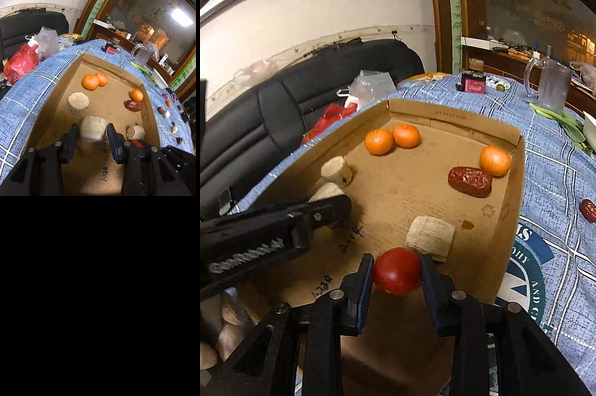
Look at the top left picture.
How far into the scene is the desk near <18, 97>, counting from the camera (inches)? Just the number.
4.1
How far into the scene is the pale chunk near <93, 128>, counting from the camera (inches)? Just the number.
4.1
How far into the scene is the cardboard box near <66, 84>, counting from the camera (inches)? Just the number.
6.4
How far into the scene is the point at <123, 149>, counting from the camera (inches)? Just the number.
2.8
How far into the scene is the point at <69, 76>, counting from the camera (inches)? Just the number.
6.7
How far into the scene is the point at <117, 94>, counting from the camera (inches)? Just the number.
8.8
